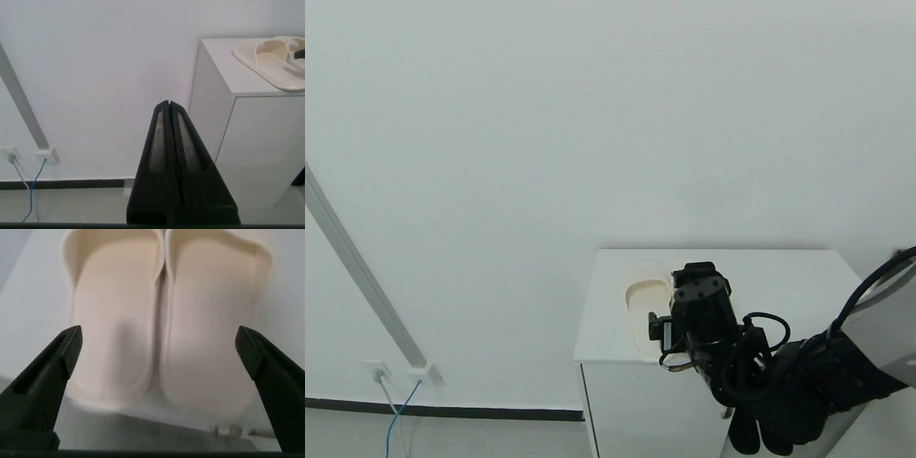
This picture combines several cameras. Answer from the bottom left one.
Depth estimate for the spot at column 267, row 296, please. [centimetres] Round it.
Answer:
22 centimetres or so.
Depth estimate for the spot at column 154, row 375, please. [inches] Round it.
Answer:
7 inches from the camera.
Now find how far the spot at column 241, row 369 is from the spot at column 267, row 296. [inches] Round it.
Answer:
It comes to 4 inches.
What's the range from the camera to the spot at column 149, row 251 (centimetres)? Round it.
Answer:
23 centimetres from the camera.
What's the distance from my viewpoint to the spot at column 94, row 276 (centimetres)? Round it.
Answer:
Estimated at 21 centimetres.
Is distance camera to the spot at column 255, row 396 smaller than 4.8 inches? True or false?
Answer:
false
